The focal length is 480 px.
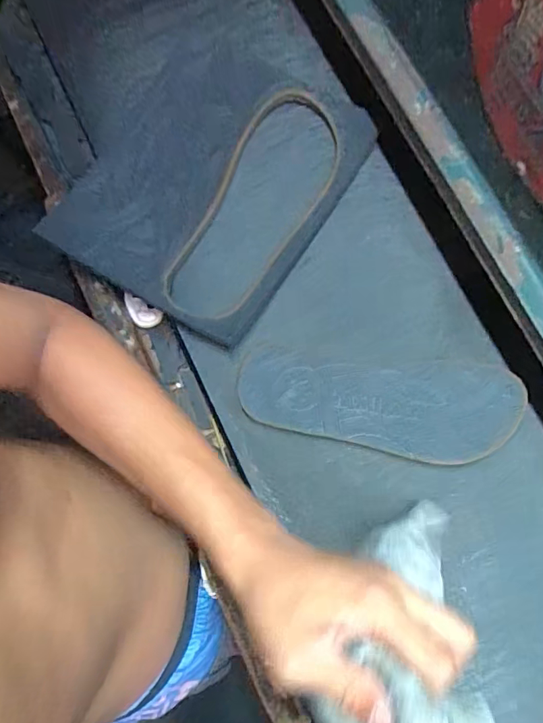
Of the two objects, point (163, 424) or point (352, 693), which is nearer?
point (352, 693)

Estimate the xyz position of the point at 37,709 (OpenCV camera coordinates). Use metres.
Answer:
(-0.132, 0.199, 0.251)

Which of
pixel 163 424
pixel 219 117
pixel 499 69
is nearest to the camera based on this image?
pixel 163 424

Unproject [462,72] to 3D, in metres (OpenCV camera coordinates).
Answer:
(0.177, -0.250, 0.472)

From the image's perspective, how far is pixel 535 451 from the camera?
46.4 centimetres

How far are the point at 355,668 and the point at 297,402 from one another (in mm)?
332

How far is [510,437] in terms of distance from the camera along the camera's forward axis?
47.0 centimetres

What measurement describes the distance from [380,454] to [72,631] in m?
0.327

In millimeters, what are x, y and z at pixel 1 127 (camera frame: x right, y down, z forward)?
(-524, -439, 1138)

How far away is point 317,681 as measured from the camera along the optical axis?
0.210 m

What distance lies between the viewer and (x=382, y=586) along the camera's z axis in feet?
0.752

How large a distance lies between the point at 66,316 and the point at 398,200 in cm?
41.1

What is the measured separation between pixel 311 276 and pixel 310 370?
0.120 meters

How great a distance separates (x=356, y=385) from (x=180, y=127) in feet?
1.328

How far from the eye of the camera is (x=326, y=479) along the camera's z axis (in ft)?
1.633

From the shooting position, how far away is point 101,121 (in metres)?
0.713

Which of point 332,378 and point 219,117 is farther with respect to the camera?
point 219,117

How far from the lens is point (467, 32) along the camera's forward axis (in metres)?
0.451

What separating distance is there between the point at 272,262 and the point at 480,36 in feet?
0.912

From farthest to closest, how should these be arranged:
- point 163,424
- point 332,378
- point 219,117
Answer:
point 219,117 > point 332,378 > point 163,424

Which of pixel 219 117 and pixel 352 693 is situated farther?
pixel 219 117

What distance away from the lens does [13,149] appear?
1.173 meters

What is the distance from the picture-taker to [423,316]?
0.549 metres
